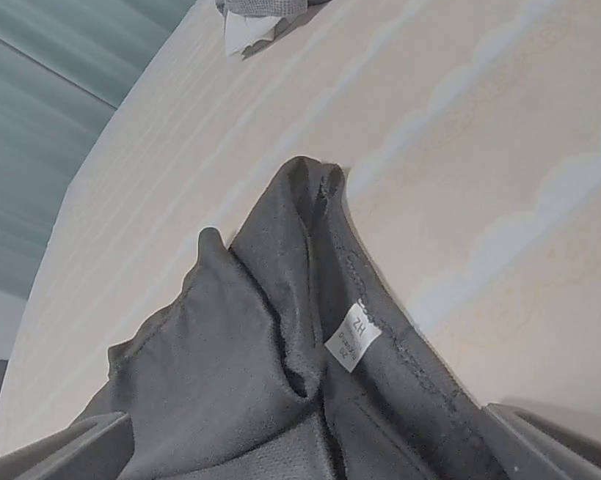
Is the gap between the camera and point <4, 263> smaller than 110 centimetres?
No
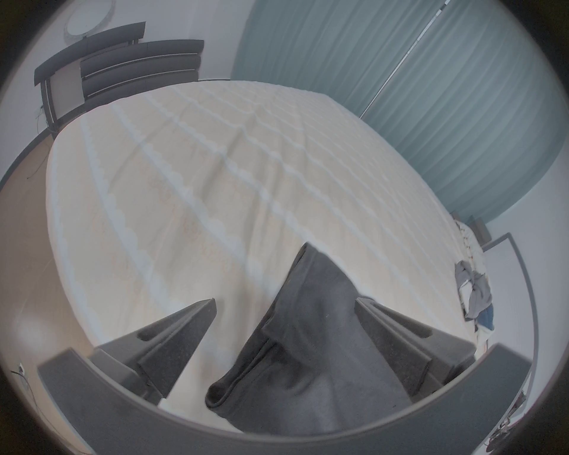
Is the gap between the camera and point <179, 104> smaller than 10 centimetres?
No
